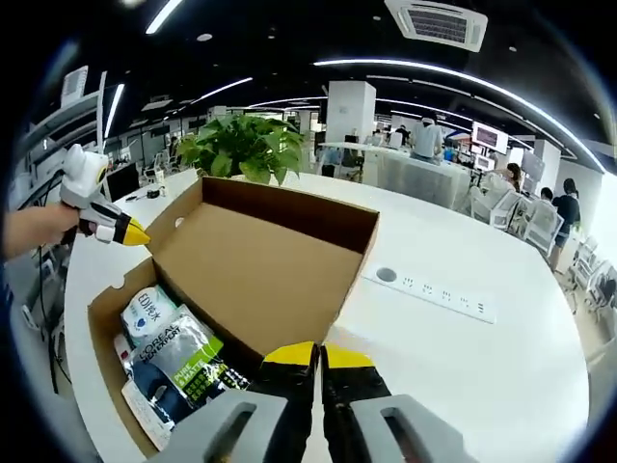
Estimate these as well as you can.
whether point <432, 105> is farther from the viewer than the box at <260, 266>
yes
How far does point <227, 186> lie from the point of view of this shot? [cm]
26.6 centimetres
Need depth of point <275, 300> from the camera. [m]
0.181 metres
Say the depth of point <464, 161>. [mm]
3821 millimetres
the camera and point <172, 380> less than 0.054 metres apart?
no
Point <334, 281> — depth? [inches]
7.4 inches
